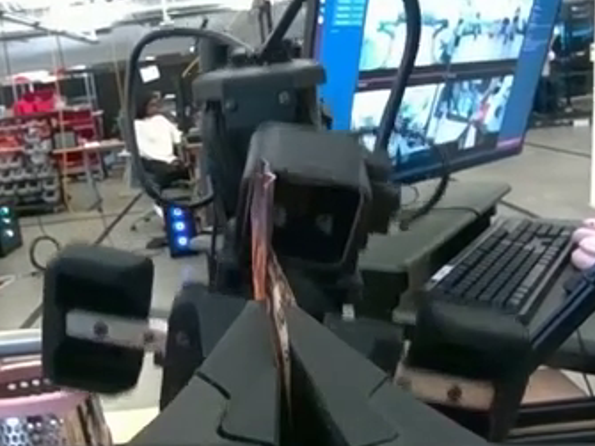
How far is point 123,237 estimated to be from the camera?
15.533ft

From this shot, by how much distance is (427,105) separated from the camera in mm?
1080

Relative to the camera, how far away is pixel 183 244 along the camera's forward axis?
4315 mm

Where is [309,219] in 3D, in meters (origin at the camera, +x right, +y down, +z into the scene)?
(0.004, -0.001, 0.222)

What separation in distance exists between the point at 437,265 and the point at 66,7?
4821 mm

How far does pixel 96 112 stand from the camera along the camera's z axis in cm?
512.2

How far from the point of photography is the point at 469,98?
1.161 meters

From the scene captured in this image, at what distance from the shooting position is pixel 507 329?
0.224 metres

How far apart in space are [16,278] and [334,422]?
454.6 cm

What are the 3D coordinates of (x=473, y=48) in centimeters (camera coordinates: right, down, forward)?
(32.3, -32.5, 112.6)

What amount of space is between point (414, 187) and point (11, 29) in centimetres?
475.2

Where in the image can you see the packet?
[263,240]

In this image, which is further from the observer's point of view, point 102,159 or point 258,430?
point 102,159

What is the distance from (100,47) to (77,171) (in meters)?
1.188

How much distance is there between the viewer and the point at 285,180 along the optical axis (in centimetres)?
21.1

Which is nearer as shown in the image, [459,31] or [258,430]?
[258,430]

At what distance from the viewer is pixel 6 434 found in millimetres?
496
